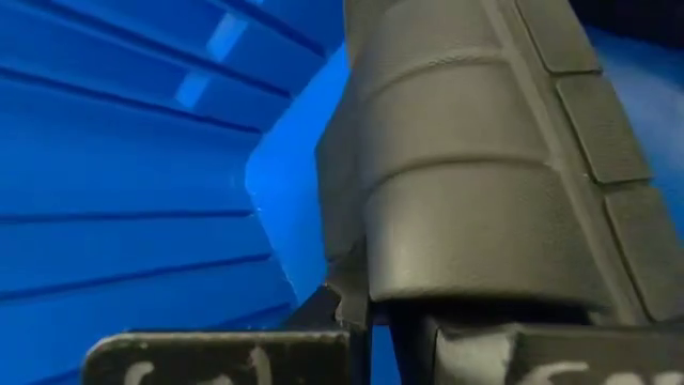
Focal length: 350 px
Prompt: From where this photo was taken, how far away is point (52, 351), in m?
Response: approximately 0.114 meters

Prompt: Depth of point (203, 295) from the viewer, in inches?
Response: approximately 6.3 inches

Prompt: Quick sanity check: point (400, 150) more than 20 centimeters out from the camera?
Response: no

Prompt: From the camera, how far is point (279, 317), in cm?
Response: approximately 17.9 centimeters

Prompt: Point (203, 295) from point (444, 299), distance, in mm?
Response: approximately 129 millimeters

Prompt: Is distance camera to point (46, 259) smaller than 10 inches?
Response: yes

